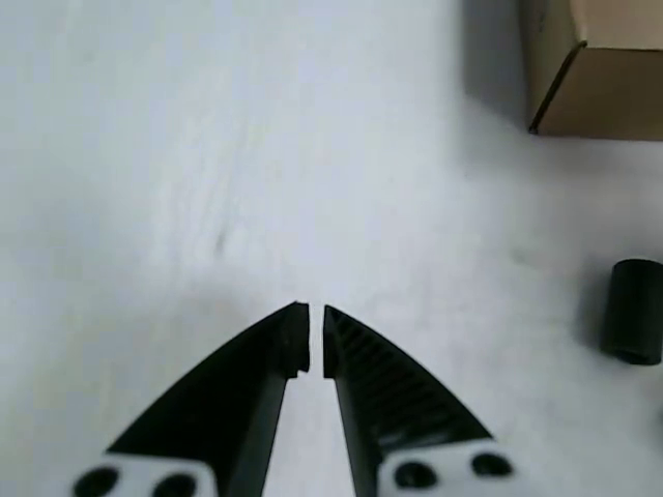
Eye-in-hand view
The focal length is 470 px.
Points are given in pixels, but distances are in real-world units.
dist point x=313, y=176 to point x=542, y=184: 9.7 cm.
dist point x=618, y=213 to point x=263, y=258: 14.5 cm.
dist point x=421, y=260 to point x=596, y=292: 6.5 cm.
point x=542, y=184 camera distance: 19.7 cm.
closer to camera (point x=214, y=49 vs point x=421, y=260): Point x=421, y=260.
